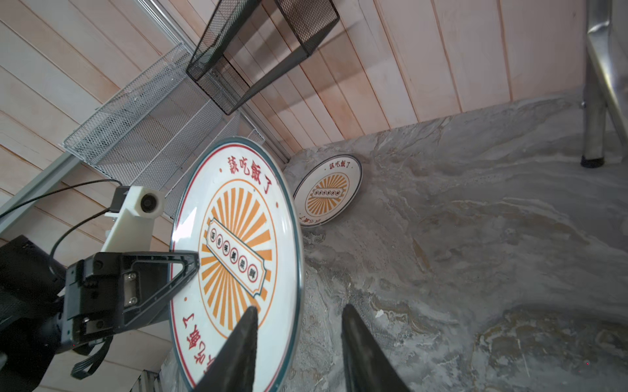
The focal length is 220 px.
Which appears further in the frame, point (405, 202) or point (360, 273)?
point (405, 202)

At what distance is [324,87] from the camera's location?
0.542 m

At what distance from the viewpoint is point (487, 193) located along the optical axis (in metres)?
0.296

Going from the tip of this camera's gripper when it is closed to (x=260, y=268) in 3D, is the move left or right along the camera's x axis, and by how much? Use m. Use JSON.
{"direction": "left", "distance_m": 0.023}

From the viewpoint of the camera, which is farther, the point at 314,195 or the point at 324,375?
the point at 314,195

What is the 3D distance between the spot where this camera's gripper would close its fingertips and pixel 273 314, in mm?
31

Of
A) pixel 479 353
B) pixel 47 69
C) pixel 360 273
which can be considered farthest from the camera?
pixel 47 69

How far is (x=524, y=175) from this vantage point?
0.280m

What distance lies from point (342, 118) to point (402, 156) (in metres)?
0.204

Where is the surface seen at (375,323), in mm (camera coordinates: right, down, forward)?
(101, 161, 287)

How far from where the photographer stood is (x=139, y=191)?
24.8 cm

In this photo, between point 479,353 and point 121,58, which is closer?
point 479,353

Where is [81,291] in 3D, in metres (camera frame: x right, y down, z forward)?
(-0.185, 0.080, 0.187)

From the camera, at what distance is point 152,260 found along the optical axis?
8.24 inches

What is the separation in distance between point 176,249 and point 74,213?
483 millimetres

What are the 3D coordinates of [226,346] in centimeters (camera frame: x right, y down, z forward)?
(-2.3, 4.6, 7.1)

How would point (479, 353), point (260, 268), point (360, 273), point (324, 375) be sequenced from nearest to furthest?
1. point (260, 268)
2. point (479, 353)
3. point (324, 375)
4. point (360, 273)

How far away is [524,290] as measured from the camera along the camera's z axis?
0.721 ft

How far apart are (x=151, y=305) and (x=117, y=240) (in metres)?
0.087

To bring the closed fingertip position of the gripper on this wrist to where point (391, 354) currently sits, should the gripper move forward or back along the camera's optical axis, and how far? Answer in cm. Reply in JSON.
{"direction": "back", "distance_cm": 2.9}

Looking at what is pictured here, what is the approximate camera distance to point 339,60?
0.471 metres

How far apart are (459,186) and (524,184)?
6.7cm

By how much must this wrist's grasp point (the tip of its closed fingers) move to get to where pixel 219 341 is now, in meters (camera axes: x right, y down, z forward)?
(-0.057, 0.052, 0.067)

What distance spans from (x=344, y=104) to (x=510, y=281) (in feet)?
1.460

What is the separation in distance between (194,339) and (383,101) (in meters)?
0.510

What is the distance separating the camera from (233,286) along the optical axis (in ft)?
0.517

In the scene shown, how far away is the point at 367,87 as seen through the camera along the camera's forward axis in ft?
1.588
